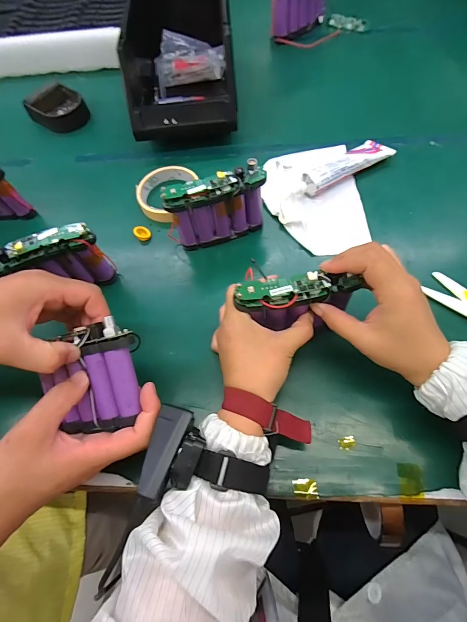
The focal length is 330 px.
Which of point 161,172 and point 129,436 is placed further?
point 161,172

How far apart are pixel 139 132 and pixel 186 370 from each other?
35.5 cm

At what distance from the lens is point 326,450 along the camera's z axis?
0.313 meters

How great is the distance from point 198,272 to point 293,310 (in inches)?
6.42

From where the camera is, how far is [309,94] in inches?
24.04

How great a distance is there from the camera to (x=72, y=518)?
0.442 m

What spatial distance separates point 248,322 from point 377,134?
41.4cm

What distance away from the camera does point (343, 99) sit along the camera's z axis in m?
0.593

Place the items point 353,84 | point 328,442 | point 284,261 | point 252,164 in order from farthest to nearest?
1. point 353,84
2. point 284,261
3. point 252,164
4. point 328,442

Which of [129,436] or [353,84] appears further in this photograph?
[353,84]

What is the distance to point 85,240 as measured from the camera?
351 mm

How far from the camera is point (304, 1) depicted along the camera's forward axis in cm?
58.5

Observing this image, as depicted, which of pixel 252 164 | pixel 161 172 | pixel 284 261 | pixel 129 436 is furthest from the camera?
pixel 161 172

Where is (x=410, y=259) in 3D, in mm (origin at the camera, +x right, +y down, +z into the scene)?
(214, -62, 401)

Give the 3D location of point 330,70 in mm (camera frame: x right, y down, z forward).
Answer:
(179, -445, 615)

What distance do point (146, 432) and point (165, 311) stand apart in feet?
0.531

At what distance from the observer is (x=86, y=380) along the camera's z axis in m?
0.292

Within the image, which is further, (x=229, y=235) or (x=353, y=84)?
(x=353, y=84)

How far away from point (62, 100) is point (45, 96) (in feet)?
0.086

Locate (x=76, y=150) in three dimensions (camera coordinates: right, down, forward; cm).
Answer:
(-26.0, -26.6, 55.1)

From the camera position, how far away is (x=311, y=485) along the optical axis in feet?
0.976

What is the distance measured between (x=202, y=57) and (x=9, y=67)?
410 millimetres

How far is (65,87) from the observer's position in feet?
1.912
